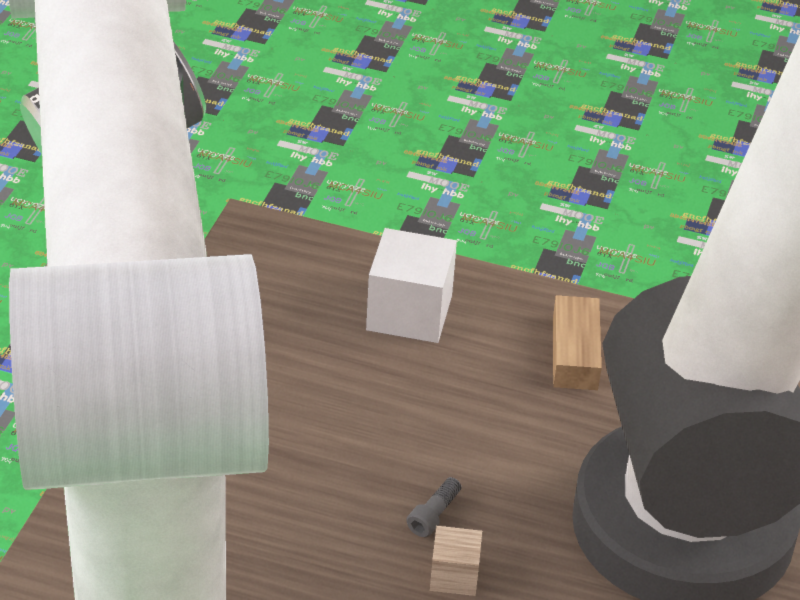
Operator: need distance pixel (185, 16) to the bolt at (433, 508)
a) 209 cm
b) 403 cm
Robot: a
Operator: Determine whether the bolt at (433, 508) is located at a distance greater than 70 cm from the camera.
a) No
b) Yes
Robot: b
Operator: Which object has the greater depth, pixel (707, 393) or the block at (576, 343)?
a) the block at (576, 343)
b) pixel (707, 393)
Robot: a
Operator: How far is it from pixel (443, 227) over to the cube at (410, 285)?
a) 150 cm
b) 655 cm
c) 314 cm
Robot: a
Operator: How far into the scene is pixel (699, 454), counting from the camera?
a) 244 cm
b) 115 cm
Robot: b
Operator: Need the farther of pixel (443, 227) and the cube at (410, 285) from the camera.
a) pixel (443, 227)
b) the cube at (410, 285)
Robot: a
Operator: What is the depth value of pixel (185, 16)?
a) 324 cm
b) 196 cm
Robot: a
